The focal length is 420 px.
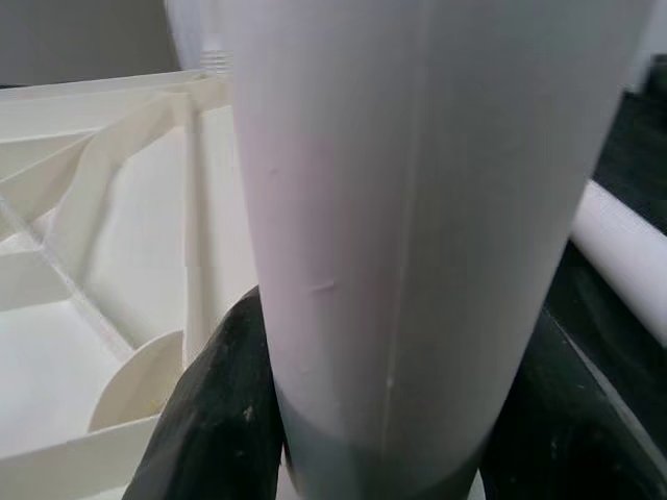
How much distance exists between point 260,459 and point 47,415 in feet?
0.336

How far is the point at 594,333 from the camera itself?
0.159 metres

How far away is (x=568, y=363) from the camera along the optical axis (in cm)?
5.9

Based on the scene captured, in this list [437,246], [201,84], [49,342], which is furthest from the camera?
[201,84]

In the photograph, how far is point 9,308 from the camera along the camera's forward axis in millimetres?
170

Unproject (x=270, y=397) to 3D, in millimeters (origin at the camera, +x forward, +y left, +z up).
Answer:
(61, 9, -22)

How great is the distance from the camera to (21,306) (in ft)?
0.561

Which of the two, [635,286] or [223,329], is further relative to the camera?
[635,286]

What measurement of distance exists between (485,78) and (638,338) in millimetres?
160

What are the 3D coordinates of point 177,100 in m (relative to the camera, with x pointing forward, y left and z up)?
(0.346, 0.129, 0.119)

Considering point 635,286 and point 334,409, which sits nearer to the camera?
point 334,409

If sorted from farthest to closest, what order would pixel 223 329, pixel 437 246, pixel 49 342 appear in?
pixel 49 342, pixel 223 329, pixel 437 246

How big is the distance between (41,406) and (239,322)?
4.03 inches

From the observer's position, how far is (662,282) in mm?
149

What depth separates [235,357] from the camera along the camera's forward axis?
62 mm

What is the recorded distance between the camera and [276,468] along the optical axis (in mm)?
65

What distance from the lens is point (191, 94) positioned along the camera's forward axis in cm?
35.2

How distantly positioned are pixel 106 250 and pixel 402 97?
198 millimetres

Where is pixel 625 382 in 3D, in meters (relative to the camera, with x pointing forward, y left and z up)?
(0.142, -0.099, -0.047)

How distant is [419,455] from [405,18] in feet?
0.175

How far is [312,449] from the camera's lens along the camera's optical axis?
0.062m
